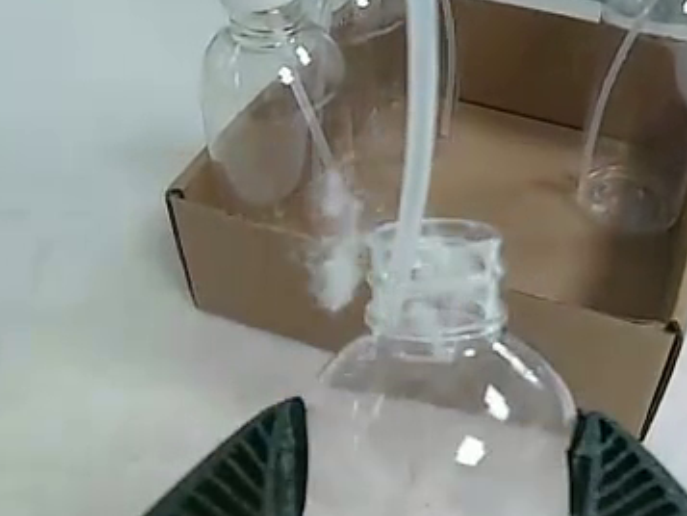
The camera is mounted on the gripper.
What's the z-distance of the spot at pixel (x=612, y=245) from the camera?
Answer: ~32.3 centimetres
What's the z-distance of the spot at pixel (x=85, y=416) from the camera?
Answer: ~27.5 centimetres
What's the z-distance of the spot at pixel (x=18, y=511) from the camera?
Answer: ~25.2 centimetres
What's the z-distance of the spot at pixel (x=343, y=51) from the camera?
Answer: ~26.2 centimetres
